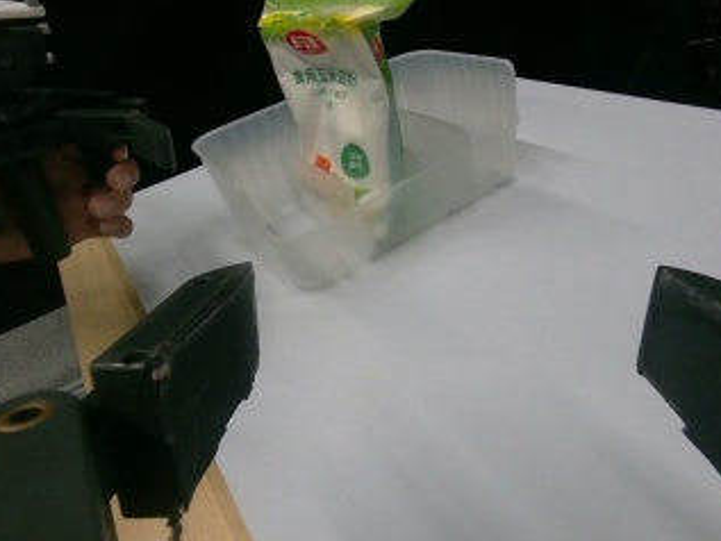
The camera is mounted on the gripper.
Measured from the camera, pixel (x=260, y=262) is 407 millimetres away.
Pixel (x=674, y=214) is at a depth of 328 millimetres.
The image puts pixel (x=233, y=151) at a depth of 412 millimetres.
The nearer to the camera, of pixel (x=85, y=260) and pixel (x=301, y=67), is pixel (x=301, y=67).
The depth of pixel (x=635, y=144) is 412 millimetres.
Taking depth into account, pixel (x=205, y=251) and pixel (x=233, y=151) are 92 millimetres apart.
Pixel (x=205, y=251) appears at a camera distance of 443 millimetres.
